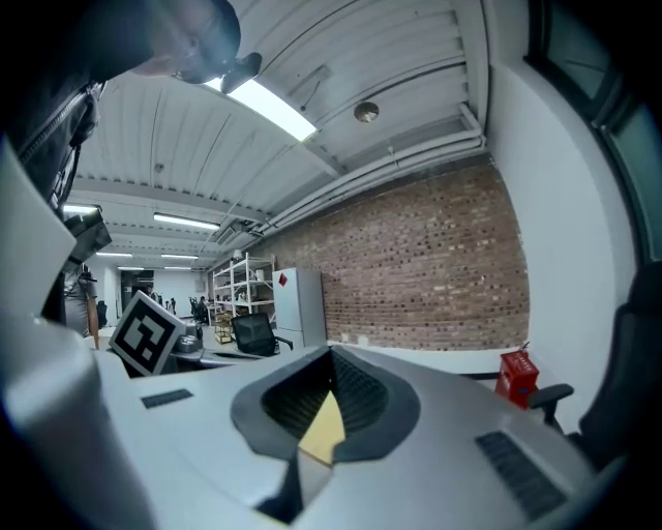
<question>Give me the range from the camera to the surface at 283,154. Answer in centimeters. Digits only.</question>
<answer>157.8</answer>
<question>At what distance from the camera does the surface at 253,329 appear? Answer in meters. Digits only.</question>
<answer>1.622</answer>
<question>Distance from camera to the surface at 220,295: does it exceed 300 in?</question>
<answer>no</answer>
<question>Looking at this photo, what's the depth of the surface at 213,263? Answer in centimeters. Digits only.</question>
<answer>433.8</answer>
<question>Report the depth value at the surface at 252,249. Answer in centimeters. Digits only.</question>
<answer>385.6</answer>
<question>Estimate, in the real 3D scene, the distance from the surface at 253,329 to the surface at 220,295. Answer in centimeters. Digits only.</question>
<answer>345.9</answer>
